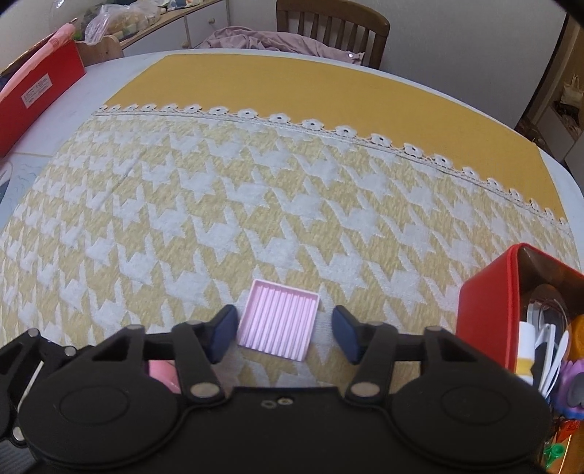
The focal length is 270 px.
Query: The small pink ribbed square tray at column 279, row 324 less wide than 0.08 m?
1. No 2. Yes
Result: 2
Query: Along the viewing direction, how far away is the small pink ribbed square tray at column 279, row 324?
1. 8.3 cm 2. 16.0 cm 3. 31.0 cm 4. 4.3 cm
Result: 2
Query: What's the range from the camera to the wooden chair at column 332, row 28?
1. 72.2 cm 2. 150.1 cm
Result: 1
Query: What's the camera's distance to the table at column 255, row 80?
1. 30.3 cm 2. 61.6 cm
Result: 1
